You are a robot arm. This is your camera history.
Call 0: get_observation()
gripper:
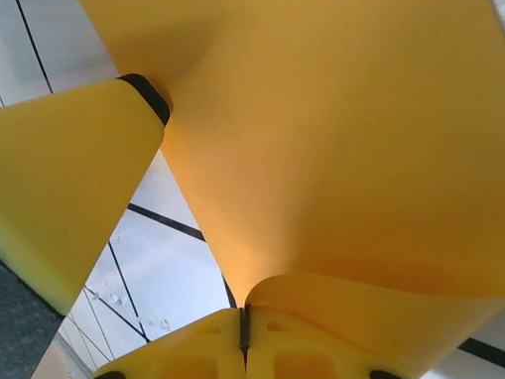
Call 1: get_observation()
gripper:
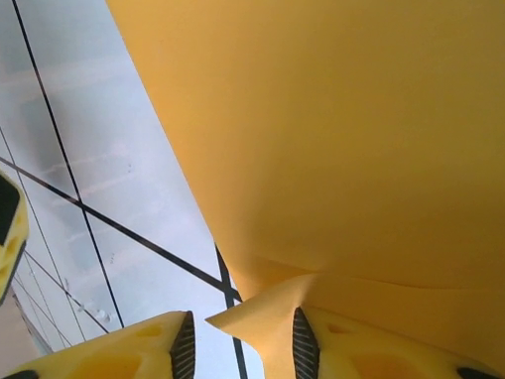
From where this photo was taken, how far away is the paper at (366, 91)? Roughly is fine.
about 6 cm

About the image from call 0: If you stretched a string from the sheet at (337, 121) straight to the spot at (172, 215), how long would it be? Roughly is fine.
about 8 cm

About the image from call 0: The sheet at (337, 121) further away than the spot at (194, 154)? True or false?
false

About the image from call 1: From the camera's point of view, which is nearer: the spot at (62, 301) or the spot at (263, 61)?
the spot at (263, 61)

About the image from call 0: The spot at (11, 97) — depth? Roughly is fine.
about 22 cm

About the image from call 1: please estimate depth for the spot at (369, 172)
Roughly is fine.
about 7 cm

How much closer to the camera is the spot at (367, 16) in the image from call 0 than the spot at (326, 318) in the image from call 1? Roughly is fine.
2 cm

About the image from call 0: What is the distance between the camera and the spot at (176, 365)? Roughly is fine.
about 7 cm

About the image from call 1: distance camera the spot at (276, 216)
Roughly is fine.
about 9 cm

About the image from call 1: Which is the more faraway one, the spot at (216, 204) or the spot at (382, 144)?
the spot at (216, 204)

